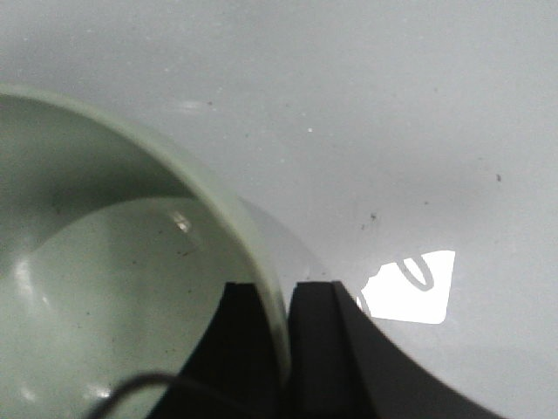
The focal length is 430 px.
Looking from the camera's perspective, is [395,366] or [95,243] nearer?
[395,366]

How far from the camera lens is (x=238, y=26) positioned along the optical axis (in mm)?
152

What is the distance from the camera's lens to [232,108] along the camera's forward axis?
15.7cm

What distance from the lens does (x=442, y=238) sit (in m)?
0.158

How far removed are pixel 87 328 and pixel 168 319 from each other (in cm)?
3.1

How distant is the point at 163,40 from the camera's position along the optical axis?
0.156 metres

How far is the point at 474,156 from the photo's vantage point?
5.94 inches

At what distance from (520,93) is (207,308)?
13.2cm

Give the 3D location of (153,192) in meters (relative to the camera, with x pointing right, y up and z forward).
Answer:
(-0.045, 0.003, 0.157)

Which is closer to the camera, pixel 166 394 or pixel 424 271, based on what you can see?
pixel 166 394

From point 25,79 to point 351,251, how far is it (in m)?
0.140

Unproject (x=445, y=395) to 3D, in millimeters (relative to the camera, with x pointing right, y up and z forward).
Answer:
(27, -32, 70)

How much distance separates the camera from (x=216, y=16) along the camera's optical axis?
152mm

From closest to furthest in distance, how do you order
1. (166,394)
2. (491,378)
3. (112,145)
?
(166,394) → (112,145) → (491,378)

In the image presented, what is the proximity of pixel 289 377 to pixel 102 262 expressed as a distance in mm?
104

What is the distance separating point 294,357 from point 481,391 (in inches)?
4.64

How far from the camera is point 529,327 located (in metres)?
0.160

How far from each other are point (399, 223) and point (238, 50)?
0.281 feet

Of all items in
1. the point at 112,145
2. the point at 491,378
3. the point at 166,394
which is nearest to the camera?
the point at 166,394

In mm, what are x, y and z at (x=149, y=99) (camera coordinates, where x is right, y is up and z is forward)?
(-47, 37, 160)

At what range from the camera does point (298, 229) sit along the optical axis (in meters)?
0.163

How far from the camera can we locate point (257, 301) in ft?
0.331

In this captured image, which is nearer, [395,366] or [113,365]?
[395,366]
